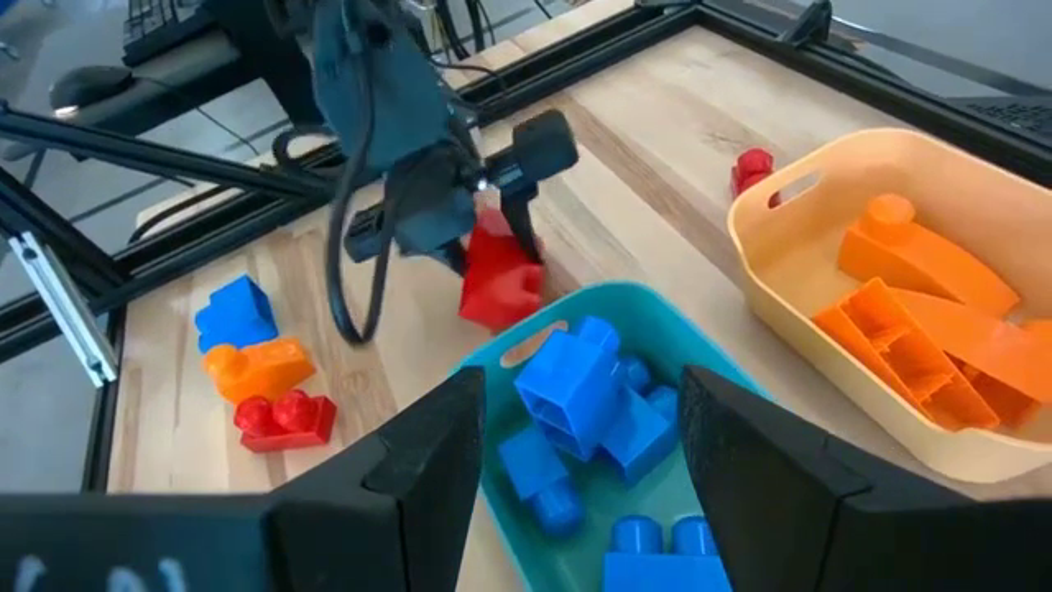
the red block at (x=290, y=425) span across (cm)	4
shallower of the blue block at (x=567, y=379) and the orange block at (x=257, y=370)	blue block
